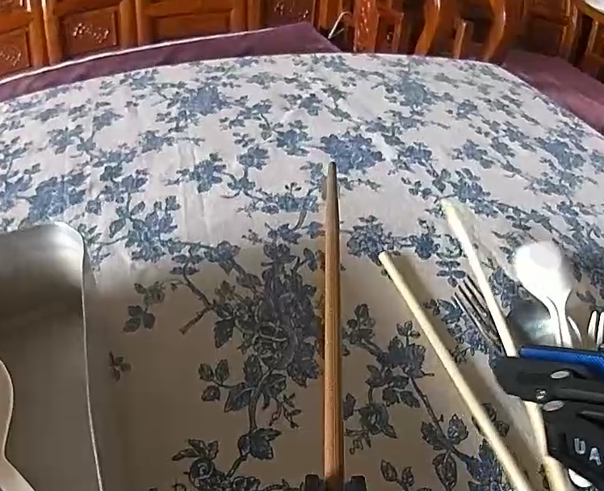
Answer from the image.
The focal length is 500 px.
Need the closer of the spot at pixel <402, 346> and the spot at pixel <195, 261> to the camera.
Closer: the spot at pixel <402, 346>

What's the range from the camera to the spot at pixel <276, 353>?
Around 0.228 meters.

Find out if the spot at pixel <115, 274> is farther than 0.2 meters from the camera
Yes

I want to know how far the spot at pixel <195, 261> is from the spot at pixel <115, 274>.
Around 0.046 meters.

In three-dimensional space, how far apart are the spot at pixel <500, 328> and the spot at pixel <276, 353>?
About 0.113 meters apart.

